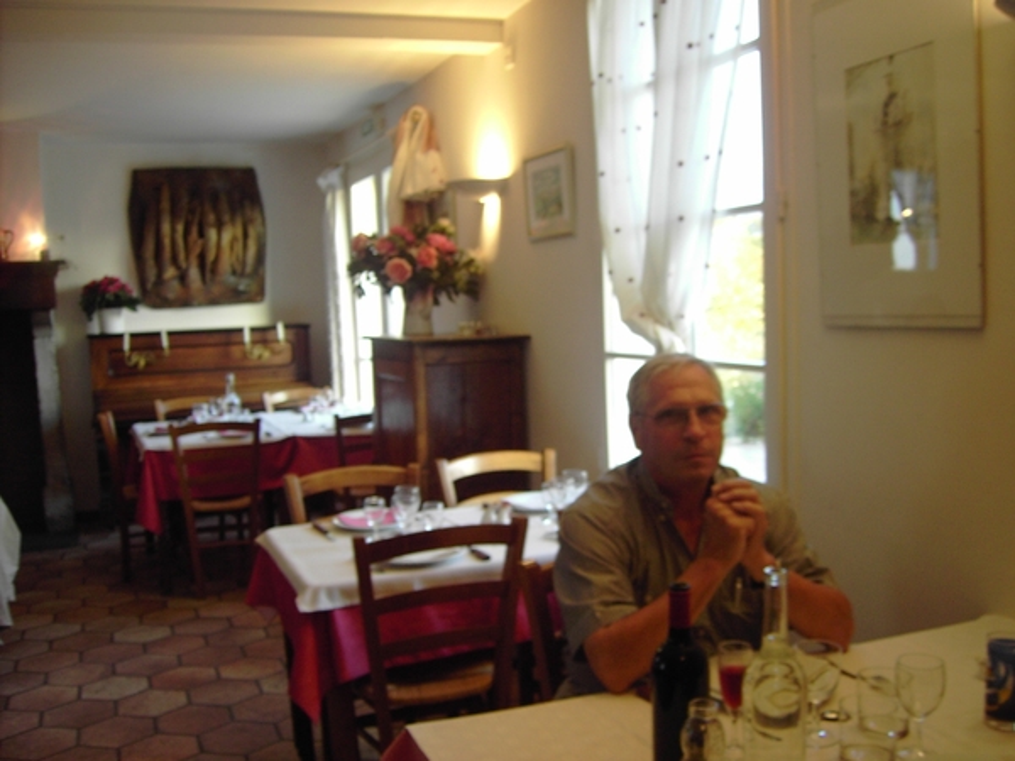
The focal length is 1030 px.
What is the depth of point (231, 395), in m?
6.454
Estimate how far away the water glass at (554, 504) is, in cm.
299.9
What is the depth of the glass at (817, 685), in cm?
159.5
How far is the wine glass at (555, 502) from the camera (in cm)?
299.9
